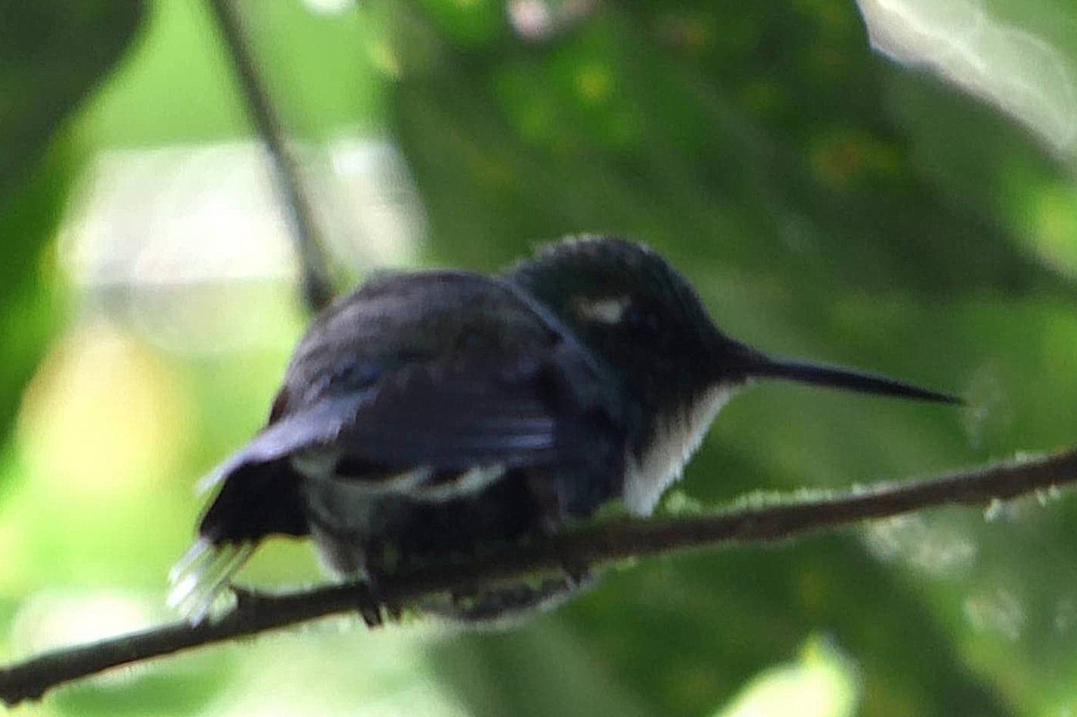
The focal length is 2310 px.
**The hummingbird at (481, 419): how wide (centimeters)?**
3

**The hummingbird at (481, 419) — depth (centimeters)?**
19

